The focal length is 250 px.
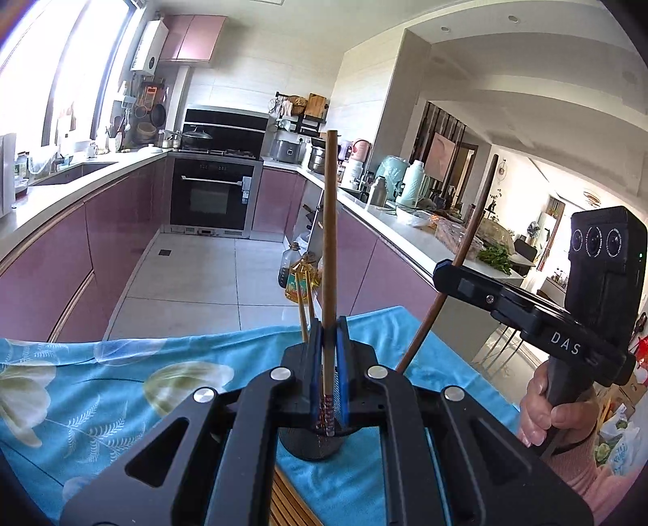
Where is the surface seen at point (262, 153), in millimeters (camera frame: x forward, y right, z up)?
(2406, -682, 1141)

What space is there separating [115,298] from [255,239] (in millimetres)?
1555

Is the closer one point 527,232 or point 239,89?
point 239,89

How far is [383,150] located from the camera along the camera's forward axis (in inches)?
66.53

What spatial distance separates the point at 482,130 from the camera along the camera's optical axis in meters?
3.37

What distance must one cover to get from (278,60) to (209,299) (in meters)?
2.49

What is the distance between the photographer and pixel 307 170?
2.12 metres

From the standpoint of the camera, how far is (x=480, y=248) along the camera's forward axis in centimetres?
86.8

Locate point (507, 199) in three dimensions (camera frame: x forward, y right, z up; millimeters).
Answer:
(3836, 3543, 1218)

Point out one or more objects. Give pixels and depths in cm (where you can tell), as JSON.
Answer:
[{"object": "blue floral cloth", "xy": [101, 388]}, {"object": "oven", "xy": [211, 198], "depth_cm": 207.2}, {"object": "dark mesh utensil cup", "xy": [310, 443]}, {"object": "light wooden chopstick", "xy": [329, 242], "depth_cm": 11.3}]

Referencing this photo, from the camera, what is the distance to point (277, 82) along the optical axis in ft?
7.09

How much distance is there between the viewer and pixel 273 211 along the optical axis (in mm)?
2355

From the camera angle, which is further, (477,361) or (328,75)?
(328,75)

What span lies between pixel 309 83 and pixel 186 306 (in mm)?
2538

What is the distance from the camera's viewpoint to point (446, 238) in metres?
0.94

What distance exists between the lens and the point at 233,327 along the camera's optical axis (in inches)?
53.13

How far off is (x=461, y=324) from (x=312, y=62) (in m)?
2.88

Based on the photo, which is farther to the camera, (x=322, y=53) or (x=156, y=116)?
(x=322, y=53)
